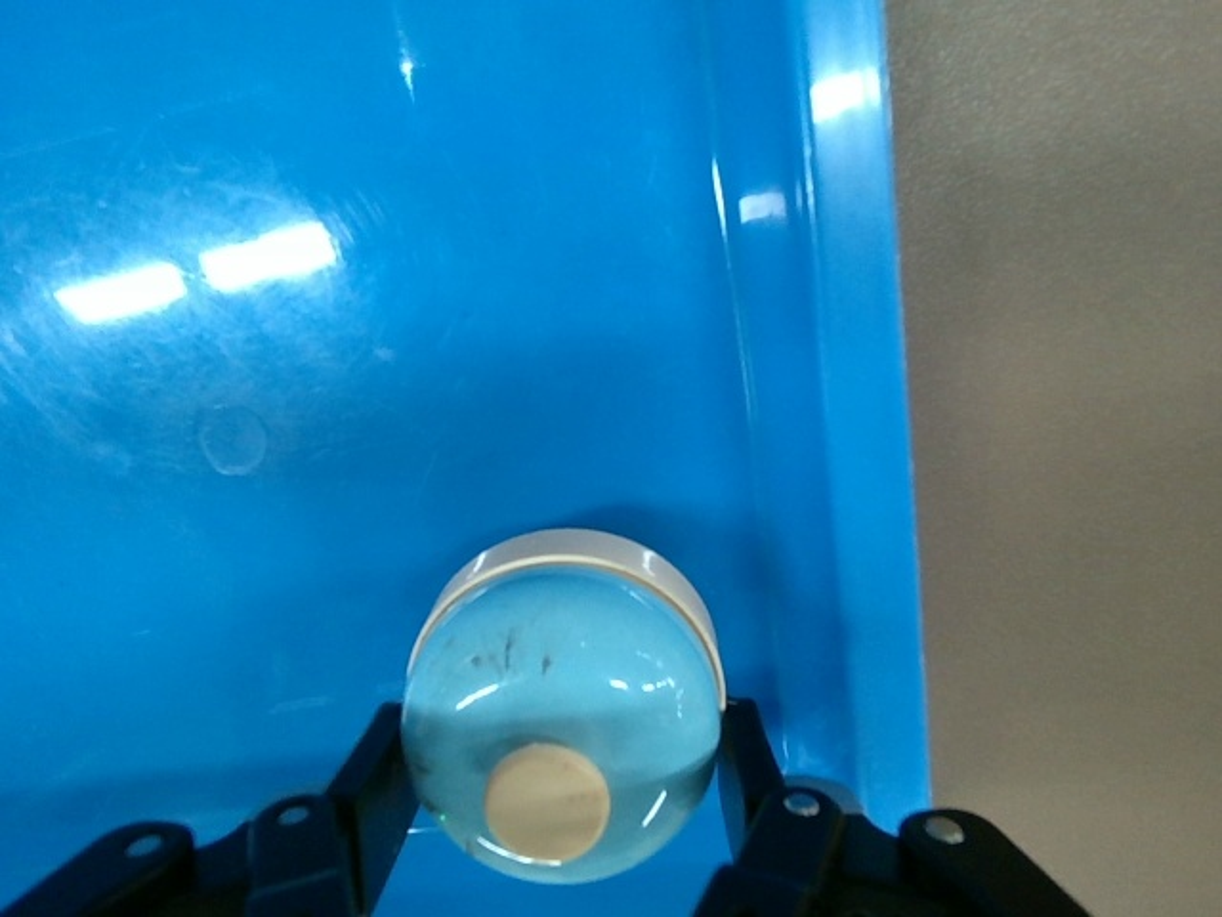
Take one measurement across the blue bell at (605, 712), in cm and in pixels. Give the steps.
Actual span: about 5.6 cm
Opposite edges: (407, 680), (720, 732)
Span in the image = sqrt((720 - 407)^2 + (732 - 680)^2) = 317 px
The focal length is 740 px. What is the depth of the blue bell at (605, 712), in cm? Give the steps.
Depth = focal length * actual span / span in the image = 740 * 5.6 / 317 = 13.1 cm
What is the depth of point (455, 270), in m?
0.15
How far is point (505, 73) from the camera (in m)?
0.14
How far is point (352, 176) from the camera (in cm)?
14.8
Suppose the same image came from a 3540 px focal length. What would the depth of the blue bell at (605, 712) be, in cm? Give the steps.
Depth = focal length * actual span / span in the image = 3540 * 5.6 / 317 = 62.5 cm
